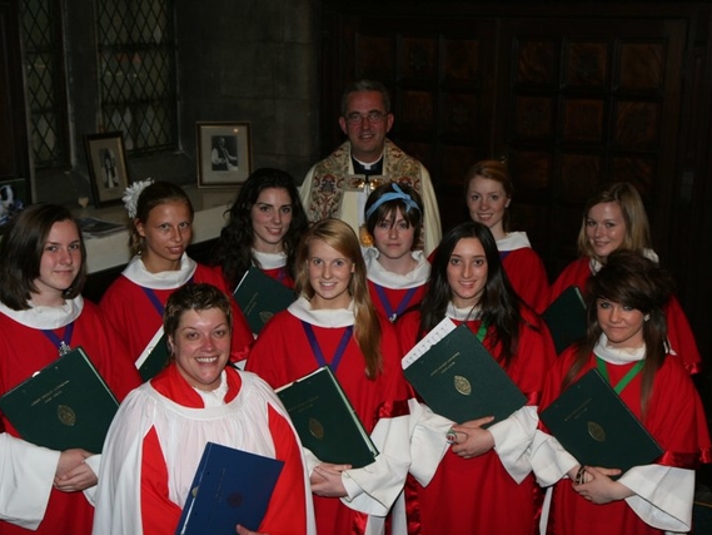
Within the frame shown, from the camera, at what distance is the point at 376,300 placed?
14.2 feet

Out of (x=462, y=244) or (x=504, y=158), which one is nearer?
(x=462, y=244)

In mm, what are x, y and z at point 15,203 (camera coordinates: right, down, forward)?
(-1717, -322, 4870)

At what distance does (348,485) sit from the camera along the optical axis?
3489mm

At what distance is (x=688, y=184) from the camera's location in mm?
5788

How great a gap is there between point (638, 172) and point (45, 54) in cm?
386

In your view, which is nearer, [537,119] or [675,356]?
[675,356]

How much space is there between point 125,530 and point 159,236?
151cm

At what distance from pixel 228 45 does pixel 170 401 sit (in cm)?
462

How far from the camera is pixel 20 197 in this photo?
4901mm

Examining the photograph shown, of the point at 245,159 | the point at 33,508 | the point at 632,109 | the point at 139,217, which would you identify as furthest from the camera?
the point at 245,159

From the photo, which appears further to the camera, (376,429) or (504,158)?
(504,158)

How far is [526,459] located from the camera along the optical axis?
3.65m

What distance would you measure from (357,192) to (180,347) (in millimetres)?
2818

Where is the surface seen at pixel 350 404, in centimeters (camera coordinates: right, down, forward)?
(-2, 46, 327)

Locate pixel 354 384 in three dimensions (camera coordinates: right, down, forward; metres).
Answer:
(0.00, 0.44, 3.61)

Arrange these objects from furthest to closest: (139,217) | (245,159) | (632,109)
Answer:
(245,159) → (632,109) → (139,217)

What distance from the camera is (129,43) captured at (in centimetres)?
678

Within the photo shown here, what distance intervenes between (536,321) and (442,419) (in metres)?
0.54

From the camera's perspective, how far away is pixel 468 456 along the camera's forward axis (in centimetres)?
360

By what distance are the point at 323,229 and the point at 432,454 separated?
3.10 ft

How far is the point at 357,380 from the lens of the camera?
3.61 meters

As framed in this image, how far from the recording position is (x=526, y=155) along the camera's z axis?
6.32 meters
